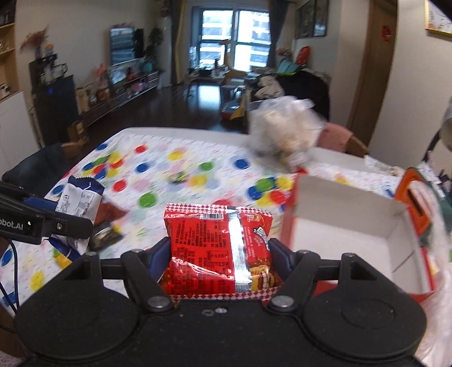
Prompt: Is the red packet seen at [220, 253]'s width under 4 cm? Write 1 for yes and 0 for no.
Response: 0

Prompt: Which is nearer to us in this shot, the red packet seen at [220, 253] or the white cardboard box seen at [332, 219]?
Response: The red packet is the nearer one.

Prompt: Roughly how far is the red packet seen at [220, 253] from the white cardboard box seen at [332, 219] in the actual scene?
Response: That's roughly 14.6 in.

